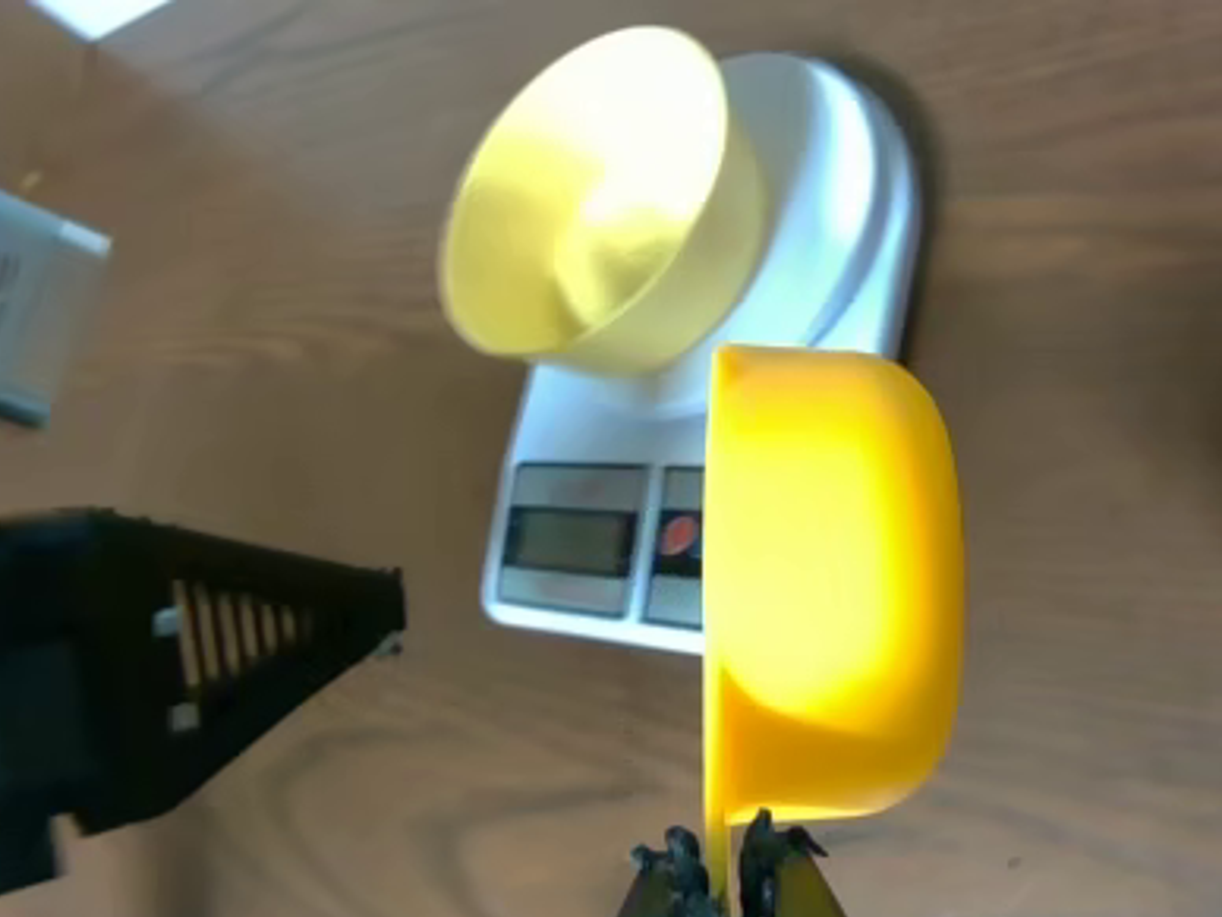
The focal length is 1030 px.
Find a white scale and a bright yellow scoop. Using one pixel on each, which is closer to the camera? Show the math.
White scale: pixel (596, 530), depth ≈ 37.3 cm
Bright yellow scoop: pixel (836, 537), depth ≈ 9.9 cm
Depths: 9.9 < 37.3
Answer: bright yellow scoop
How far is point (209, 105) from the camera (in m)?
0.724
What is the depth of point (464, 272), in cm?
36.1
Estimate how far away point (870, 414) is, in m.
0.103
